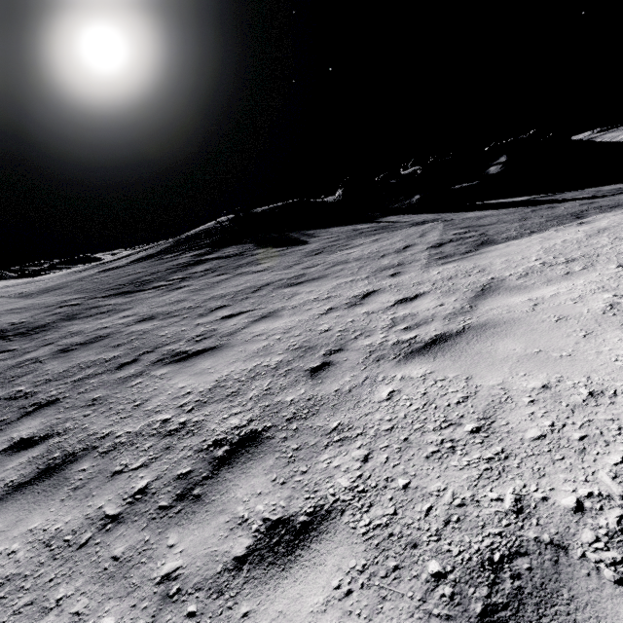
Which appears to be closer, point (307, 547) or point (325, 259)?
point (307, 547)

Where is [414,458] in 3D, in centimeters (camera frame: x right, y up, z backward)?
(70, -100, -213)

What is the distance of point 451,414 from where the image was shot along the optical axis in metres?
2.37

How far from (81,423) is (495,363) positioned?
16.5 feet

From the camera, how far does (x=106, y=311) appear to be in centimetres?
1048

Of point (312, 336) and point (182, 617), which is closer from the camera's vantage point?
point (182, 617)

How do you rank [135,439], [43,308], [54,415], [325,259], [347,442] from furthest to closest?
[43,308], [325,259], [54,415], [135,439], [347,442]

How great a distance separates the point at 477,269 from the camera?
223 inches

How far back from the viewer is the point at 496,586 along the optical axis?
1336 millimetres

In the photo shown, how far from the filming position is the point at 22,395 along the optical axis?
543 cm

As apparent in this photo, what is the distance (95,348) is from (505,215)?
42.0 feet

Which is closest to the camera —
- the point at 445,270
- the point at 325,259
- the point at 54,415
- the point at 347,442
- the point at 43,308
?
the point at 347,442

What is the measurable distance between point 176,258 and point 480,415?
19.2 meters

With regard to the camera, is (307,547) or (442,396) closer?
(307,547)

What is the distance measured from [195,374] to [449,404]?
11.9 ft

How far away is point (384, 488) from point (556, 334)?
209 cm

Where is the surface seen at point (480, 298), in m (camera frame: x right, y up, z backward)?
(2.36, 0.18, -4.35)

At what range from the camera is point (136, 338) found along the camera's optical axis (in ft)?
23.5

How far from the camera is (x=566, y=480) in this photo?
63.8 inches

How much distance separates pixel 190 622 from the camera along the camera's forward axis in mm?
1668

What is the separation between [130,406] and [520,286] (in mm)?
5597

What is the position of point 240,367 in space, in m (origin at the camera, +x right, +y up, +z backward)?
(-1.02, -0.81, -4.48)

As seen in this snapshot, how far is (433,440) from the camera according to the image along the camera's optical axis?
86.7 inches
